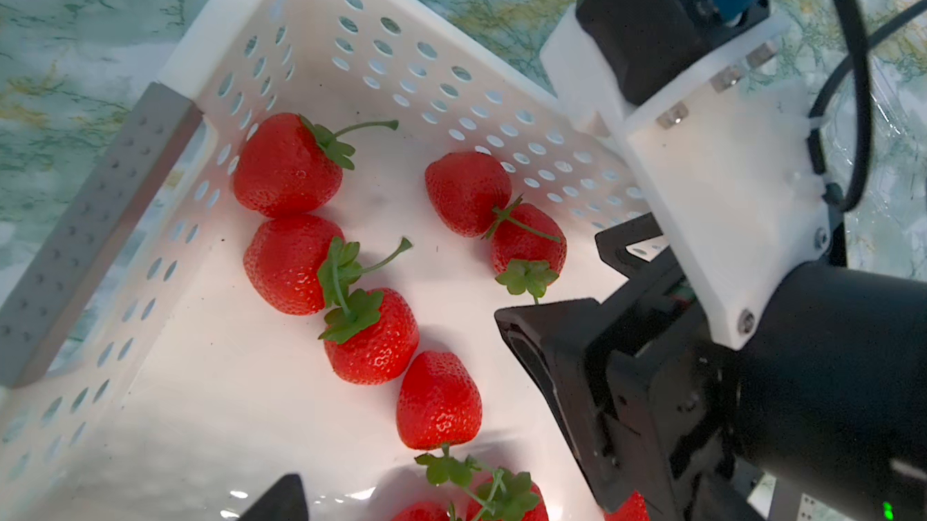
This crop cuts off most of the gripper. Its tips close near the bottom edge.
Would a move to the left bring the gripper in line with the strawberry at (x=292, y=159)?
yes
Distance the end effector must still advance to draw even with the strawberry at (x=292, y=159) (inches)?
It's 4.8 in.
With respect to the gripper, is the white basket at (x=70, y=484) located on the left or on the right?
Going by the photo, left.
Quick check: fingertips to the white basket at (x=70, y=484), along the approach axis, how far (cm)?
5.7 cm along the approach axis.
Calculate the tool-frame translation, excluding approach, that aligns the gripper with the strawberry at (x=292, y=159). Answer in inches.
To center the strawberry at (x=292, y=159) on the tool axis, the gripper moves 3.2 in to the left and 1.1 in up.
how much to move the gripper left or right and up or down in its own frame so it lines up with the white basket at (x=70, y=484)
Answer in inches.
The gripper should go 6.4 in to the left and 2.8 in down.
